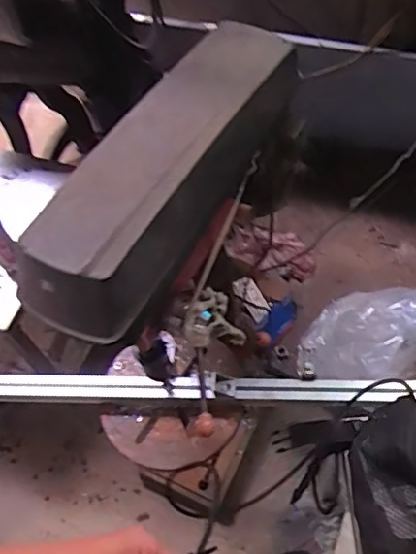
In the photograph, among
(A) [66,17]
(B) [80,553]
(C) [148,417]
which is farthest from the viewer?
(A) [66,17]

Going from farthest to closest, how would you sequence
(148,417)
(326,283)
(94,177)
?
(326,283) > (148,417) > (94,177)

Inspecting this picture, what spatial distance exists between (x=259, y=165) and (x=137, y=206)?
0.918 feet

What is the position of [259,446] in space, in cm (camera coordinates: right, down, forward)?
(13.2, 43.2, 141.8)

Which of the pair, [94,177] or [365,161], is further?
[365,161]

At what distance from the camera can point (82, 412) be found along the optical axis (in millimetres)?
1511

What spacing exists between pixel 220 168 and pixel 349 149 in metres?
1.102

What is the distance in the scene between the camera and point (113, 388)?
3.572 ft

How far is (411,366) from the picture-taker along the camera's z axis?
57.72 inches

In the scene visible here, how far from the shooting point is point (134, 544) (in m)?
0.462

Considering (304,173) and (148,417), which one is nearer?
(148,417)

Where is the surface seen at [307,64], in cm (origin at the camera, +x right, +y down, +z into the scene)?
(26.2, -55.4, 145.4)

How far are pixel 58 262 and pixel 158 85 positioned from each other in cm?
29.7

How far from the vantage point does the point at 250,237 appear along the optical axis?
1.723 metres

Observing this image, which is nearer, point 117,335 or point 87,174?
point 117,335

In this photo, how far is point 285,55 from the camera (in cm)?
79.8

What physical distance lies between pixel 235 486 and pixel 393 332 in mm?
553

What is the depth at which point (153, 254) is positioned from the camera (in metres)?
0.633

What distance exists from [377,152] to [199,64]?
42.06 inches

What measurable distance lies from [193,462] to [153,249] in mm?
547

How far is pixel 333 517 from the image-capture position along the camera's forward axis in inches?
38.95

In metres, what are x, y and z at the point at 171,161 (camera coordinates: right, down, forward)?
(-0.044, -0.140, 0.686)

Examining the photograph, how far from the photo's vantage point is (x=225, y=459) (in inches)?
56.24
